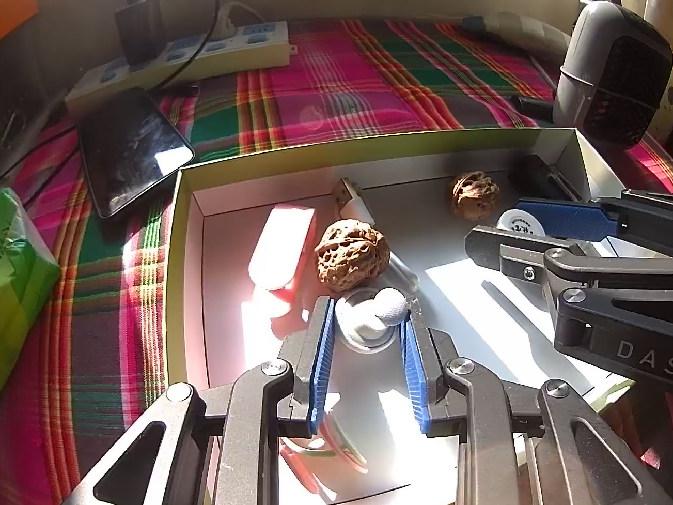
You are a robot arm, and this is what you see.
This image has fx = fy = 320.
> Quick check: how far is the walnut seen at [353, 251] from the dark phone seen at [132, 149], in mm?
180 mm.
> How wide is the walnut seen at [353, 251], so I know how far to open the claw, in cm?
2.8 cm.
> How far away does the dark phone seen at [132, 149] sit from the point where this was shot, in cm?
17.4 cm.
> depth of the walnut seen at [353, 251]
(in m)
0.115 m.
